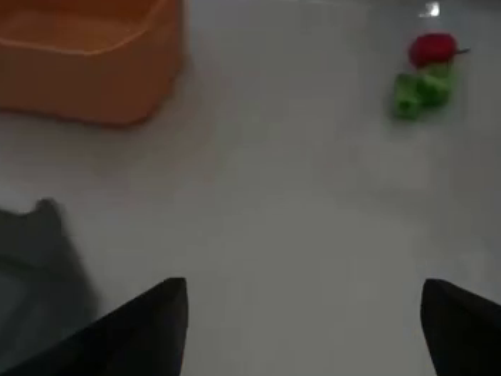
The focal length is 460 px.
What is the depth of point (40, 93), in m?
0.329
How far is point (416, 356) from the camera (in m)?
0.269
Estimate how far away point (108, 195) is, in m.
0.331
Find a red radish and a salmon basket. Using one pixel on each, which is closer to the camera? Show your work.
Red radish: at (431, 50), depth: about 37.7 cm
Salmon basket: at (93, 27), depth: about 42.1 cm
Compare the depths: 37.7 < 42.1
Closer to the camera: red radish
